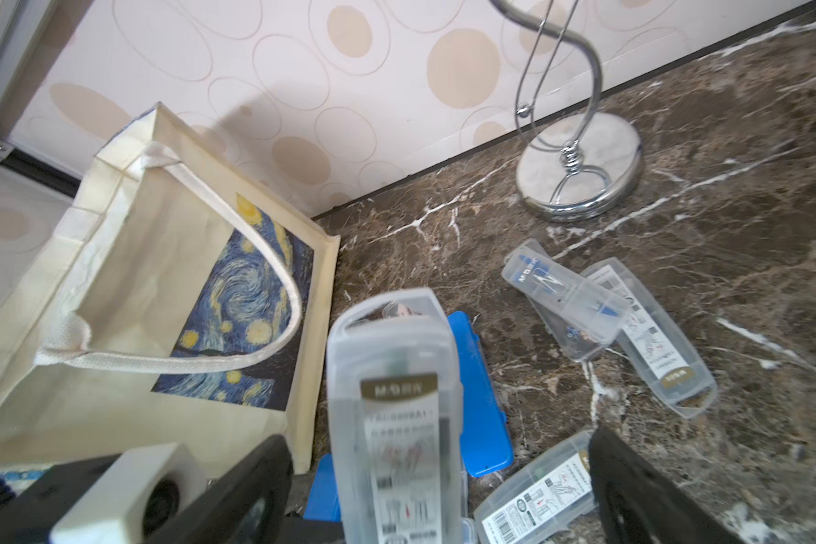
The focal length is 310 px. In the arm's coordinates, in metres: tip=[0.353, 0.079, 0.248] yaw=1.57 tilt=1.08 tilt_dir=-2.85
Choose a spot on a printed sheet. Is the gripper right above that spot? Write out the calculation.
Printed sheet: pixel (397, 409)
Where the gripper would land: (452, 450)
Offset right in the picture: about -0.010 m
Offset up in the picture: about 0.010 m
Picture right, in the arm's axes = (cos(yaw), sin(yaw)) = (cos(1.57), sin(1.57)) = (0.001, 1.000)
Picture up, in the arm's axes = (-sin(yaw), cos(yaw)) = (-1.000, 0.001)
Move = offset right * picture right + offset up * picture up = -0.010 * (0.001, 1.000) + 0.010 * (-1.000, 0.001) = (-0.010, -0.010) m
Target = tip + move = (0.353, 0.079) + (-0.010, -0.010) = (0.343, 0.069) m
Length of the move = sqrt((-0.010)^2 + (-0.010)^2) = 0.014 m
Lined up (within 0.02 m)? 0.014 < 0.02, so yes
